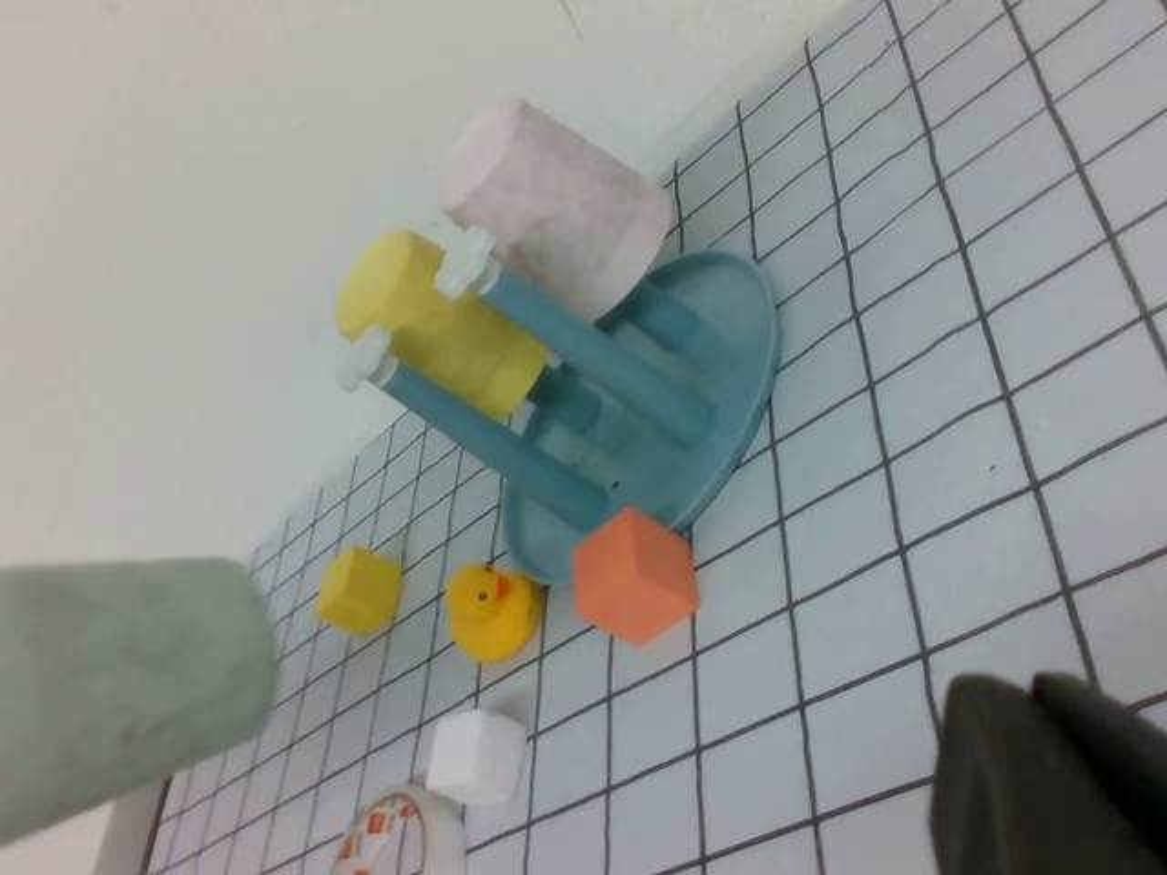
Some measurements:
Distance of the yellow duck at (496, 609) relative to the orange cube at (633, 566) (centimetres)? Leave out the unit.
10.2
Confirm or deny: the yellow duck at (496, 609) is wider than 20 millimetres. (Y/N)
Y
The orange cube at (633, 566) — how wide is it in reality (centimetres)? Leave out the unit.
5.1
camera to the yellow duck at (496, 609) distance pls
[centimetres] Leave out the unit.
48.7
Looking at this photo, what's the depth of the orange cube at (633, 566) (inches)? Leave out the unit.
16.0
